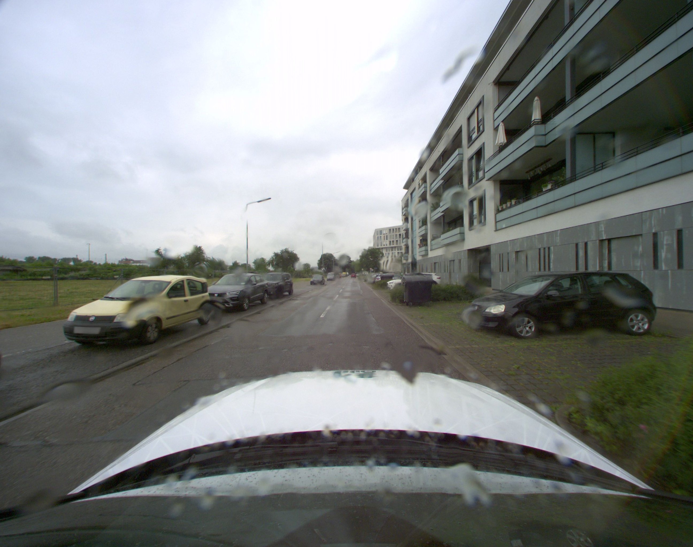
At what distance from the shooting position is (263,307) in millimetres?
12805

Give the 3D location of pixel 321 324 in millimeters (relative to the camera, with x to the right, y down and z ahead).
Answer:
(-938, 1628, 8122)

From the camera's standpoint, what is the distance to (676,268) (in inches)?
316

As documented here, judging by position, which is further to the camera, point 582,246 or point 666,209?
point 582,246

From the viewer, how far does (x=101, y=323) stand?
210 inches

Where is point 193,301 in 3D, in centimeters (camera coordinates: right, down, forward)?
(-461, 86, 759)

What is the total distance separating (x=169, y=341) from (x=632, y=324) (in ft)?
35.5

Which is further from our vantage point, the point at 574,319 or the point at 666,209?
the point at 666,209

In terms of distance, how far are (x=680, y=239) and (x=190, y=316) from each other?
14801 mm

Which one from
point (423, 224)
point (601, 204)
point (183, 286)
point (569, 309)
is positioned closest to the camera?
point (569, 309)

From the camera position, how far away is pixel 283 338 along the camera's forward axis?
657cm

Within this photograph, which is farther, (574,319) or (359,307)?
(359,307)

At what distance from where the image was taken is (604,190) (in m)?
10.4

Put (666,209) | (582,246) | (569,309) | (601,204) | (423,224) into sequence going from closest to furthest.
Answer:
(569,309)
(666,209)
(601,204)
(582,246)
(423,224)

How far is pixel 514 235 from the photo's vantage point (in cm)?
1601

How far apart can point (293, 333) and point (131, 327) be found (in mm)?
3522

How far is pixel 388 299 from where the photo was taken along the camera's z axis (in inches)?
678

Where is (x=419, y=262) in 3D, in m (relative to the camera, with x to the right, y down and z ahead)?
(10.28, -1.42, 39.18)

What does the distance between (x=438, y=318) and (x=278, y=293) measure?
1086 centimetres

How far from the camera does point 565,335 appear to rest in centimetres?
630

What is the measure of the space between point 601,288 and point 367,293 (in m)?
16.8

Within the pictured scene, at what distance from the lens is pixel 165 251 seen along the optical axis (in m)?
67.4

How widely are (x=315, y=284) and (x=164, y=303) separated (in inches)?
1243
